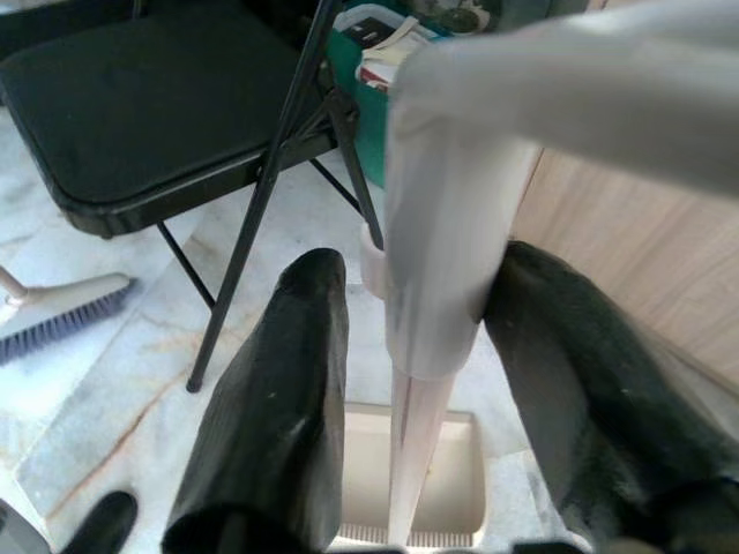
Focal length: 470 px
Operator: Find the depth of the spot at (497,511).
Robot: 68.9 centimeters
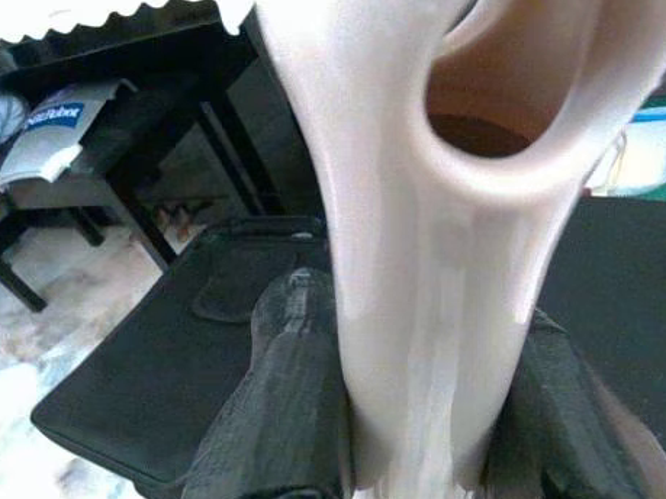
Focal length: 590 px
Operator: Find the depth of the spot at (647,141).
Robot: 88.2 centimeters
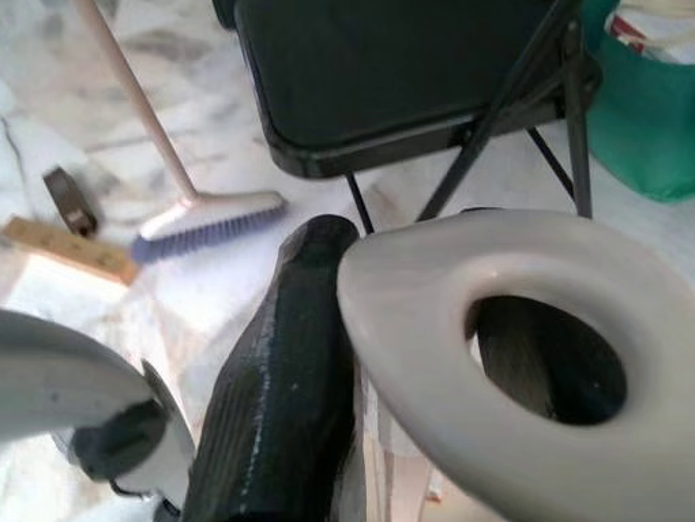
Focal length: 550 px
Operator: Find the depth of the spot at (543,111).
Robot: 58.0 centimeters
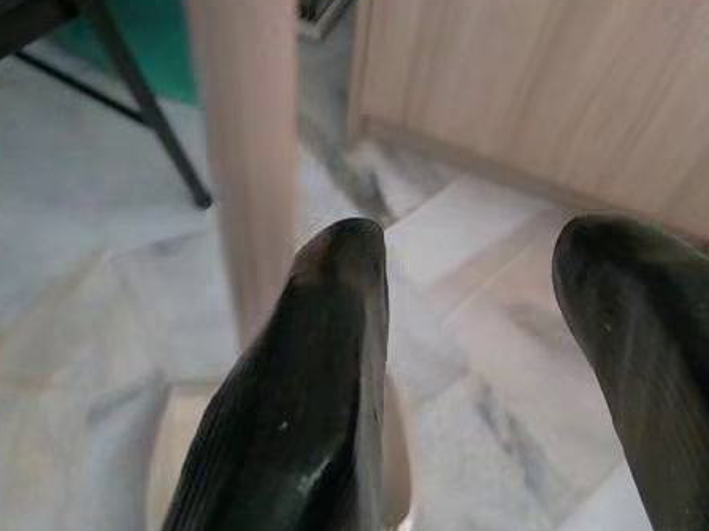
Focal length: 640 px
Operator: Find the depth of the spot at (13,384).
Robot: 74.0 centimeters
